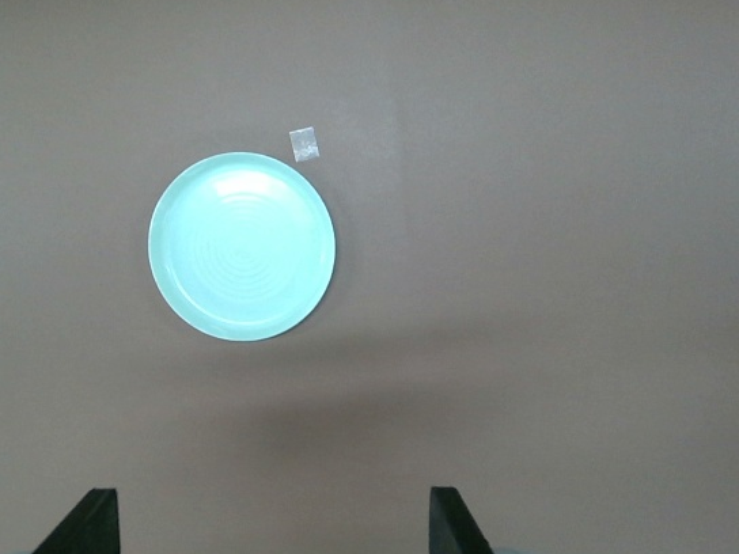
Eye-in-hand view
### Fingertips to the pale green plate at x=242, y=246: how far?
38.6 cm.

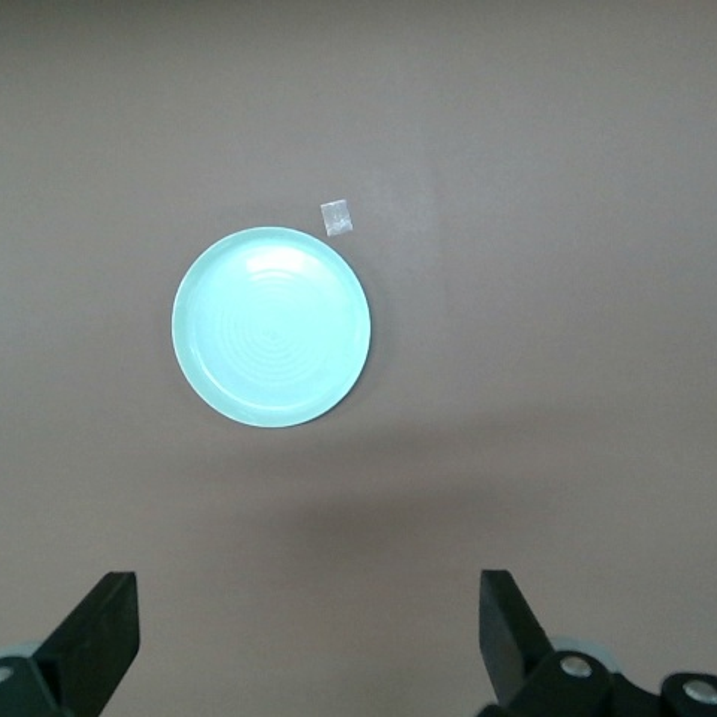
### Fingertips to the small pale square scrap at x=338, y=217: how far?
42.0 cm.

